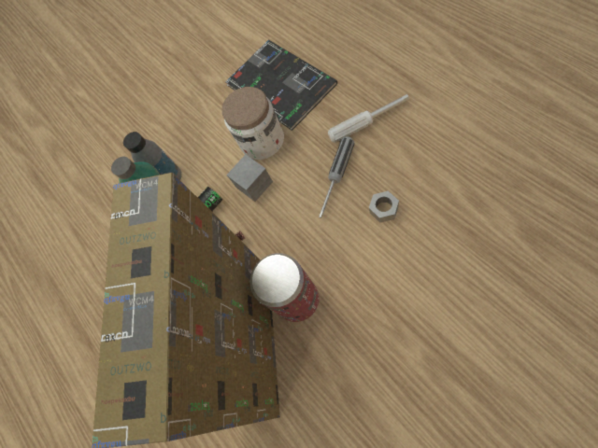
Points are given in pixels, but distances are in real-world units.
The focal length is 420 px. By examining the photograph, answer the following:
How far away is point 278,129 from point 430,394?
0.445 m

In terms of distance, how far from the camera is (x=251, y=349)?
48.6 centimetres

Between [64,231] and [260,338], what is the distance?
445 millimetres

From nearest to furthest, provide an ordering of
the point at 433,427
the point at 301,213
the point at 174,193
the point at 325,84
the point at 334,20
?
1. the point at 174,193
2. the point at 433,427
3. the point at 301,213
4. the point at 325,84
5. the point at 334,20

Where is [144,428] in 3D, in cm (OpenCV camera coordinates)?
(-10.5, 13.9, 28.3)

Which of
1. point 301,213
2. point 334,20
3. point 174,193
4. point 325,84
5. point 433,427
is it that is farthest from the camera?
point 334,20

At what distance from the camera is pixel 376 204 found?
626mm

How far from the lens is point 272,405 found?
1.729 feet

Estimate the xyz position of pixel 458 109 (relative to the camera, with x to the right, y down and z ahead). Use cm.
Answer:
(25.4, -18.3, 66.7)

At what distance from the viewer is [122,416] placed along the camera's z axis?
0.289 m

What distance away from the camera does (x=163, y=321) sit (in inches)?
12.16

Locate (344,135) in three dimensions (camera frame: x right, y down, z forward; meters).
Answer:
(0.073, -0.143, 0.675)

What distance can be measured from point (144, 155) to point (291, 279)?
323mm

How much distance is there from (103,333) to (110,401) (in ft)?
0.163

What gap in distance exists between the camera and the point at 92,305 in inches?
26.50

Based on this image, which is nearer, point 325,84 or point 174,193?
point 174,193

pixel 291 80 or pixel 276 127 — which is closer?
pixel 276 127

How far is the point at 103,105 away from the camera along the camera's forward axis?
2.744 feet

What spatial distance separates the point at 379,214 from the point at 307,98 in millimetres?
256

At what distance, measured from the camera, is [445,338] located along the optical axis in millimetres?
547

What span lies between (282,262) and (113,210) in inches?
8.24

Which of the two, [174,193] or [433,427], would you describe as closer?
[174,193]

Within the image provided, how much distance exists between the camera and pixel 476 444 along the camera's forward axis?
49.7cm
